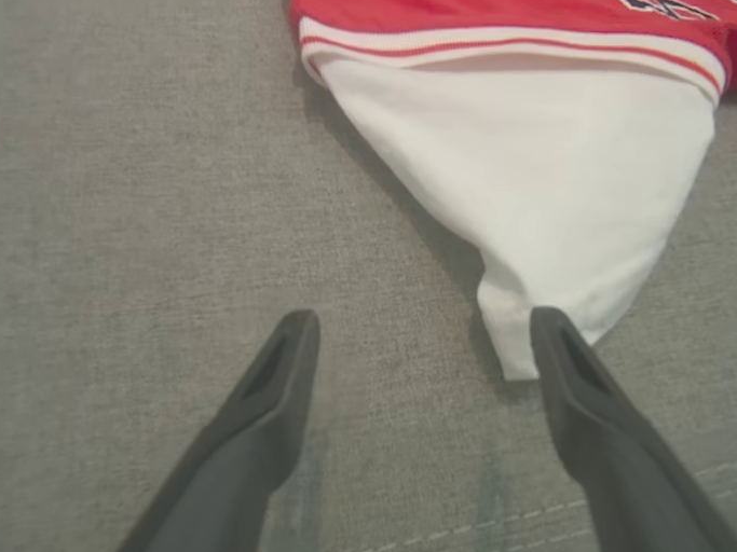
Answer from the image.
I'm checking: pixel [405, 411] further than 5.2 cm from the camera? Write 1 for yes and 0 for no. 1
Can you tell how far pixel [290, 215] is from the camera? 15.5 cm or so.
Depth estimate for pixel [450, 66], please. It's 16.5 cm away.
